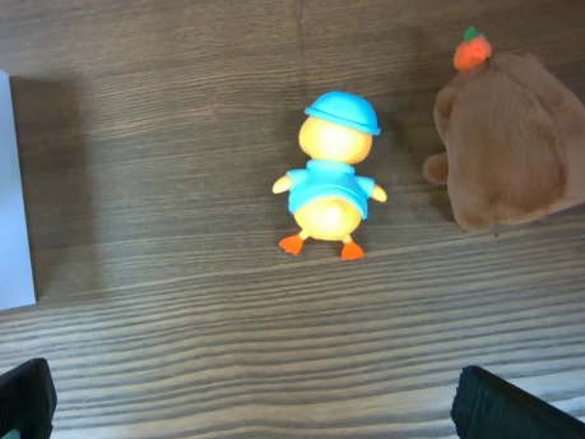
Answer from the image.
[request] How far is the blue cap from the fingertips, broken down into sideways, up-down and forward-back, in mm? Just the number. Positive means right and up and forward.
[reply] (50, 30, 211)
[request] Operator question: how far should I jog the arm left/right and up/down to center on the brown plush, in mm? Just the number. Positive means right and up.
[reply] (151, 4)
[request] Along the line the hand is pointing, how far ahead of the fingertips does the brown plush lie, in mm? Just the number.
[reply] 162
